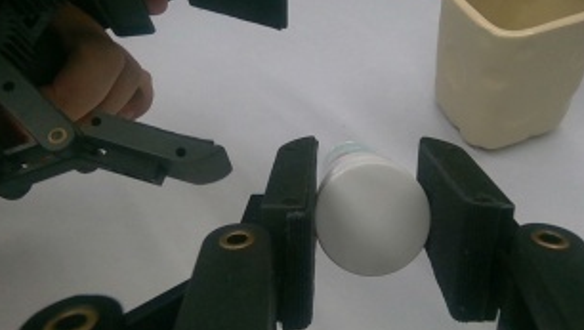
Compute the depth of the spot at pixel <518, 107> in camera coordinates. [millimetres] 263
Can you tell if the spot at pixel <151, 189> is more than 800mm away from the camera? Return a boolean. False
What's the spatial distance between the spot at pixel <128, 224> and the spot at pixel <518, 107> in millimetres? 289
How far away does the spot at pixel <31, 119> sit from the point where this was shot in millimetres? 133
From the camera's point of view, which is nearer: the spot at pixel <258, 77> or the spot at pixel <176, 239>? spot at pixel <176, 239>
